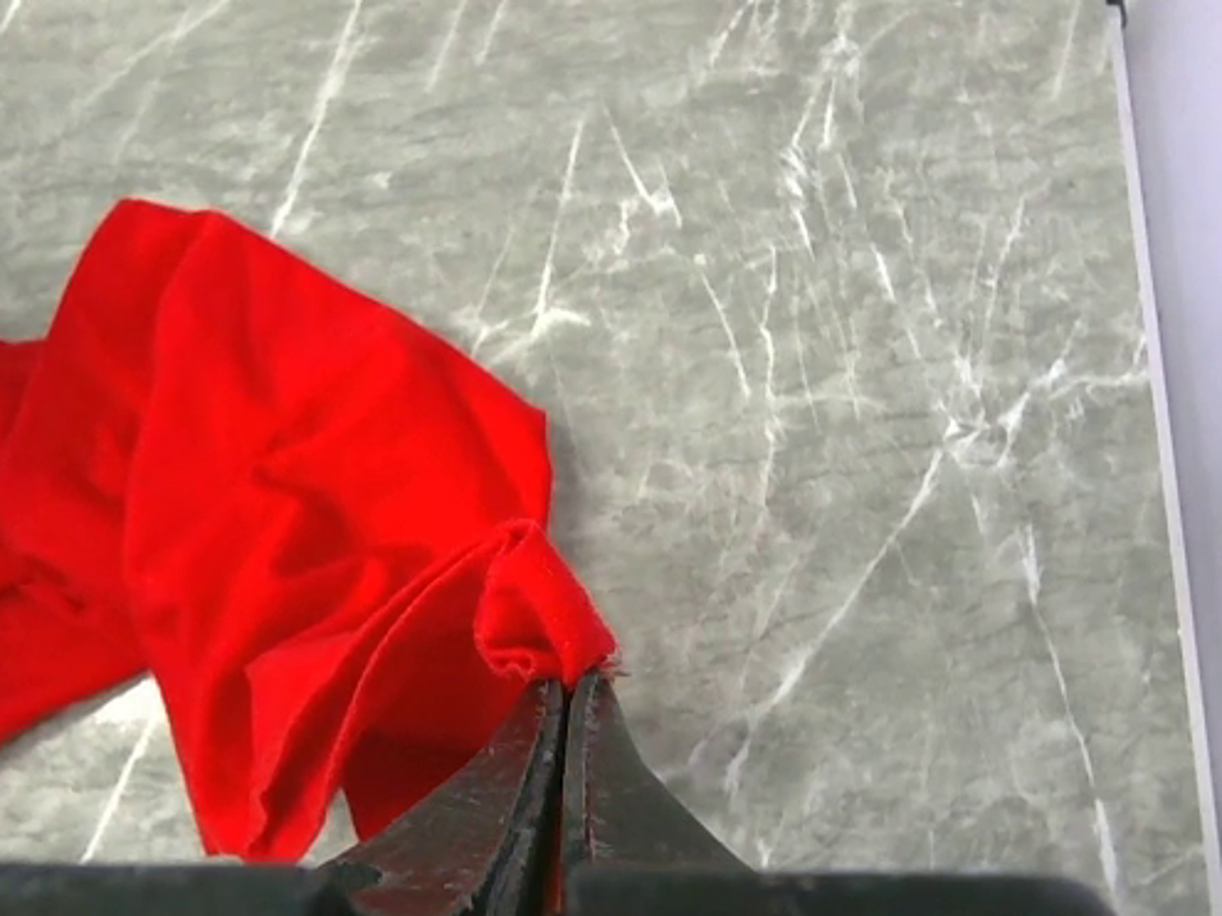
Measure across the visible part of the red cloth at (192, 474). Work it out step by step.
True size ~ 24.7 cm
Opposite edges: (182, 213), (207, 845)
Apparent size = sqrt((207 - 182)**2 + (845 - 213)**2) = 632 px
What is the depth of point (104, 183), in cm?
41.1
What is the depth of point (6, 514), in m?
0.335
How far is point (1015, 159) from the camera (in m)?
0.422
